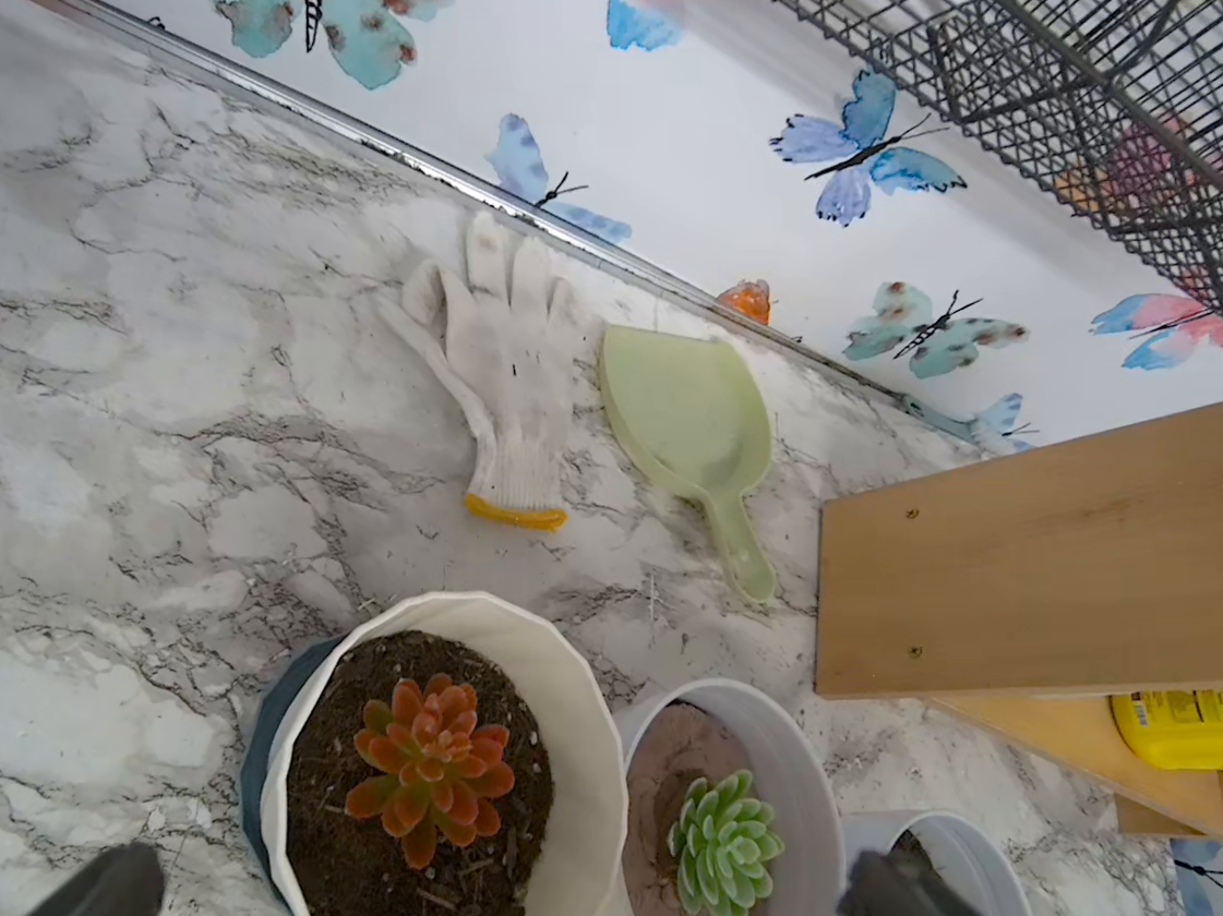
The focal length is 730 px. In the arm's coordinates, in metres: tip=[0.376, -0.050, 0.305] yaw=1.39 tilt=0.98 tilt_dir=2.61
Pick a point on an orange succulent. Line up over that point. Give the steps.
Orange succulent: at (430, 770)
Going straight down, the gripper lands at: (204, 846)
Offset right in the picture ≈ 0.061 m
Offset up in the picture ≈ 0.025 m
Picture right, in the arm's axes = (cos(yaw), sin(yaw)) = (cos(1.39), sin(1.39)) = (0.180, 0.984)
Picture up, in the arm's axes = (-sin(yaw), cos(yaw)) = (-0.984, 0.180)
Move = offset right * picture right + offset up * picture up = 0.061 * (0.180, 0.984) + 0.025 * (-0.984, 0.180) = (-0.014, 0.065) m
New position = tip + move = (0.376, -0.050) + (-0.014, 0.065) = (0.362, 0.015) m
Length of the move = sqrt((-0.014)^2 + 0.065^2) = 0.066 m
Lined up before the move (within 0.02 m)? 0.066 >= 0.02, so no
